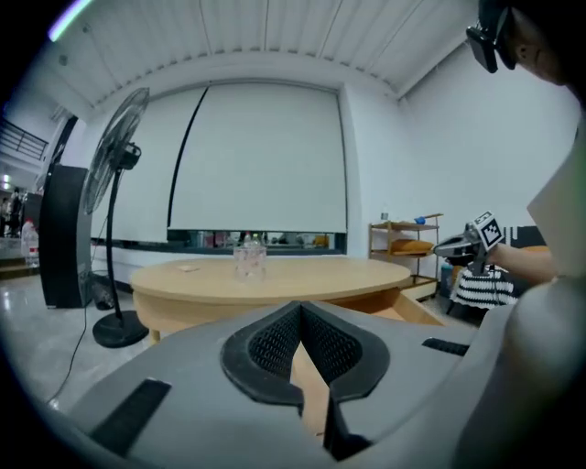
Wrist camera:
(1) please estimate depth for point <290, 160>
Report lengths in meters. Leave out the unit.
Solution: 1.25
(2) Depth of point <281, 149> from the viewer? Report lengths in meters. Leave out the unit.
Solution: 1.24
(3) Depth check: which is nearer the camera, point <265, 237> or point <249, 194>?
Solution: point <249, 194>
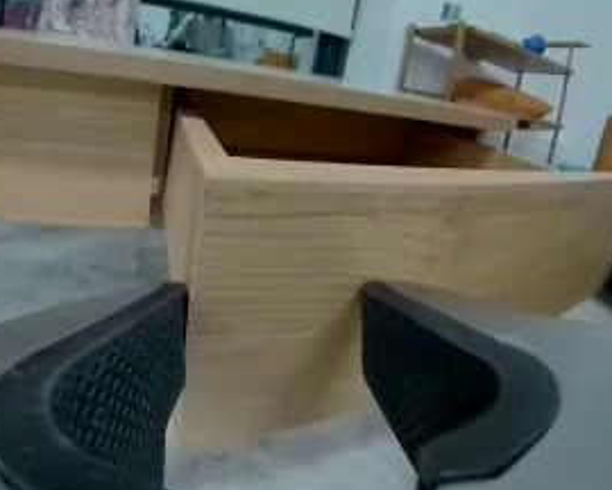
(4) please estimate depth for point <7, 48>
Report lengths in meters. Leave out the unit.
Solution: 0.13
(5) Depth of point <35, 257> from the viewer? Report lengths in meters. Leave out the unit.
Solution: 0.63
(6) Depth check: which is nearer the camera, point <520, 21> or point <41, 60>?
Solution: point <41, 60>
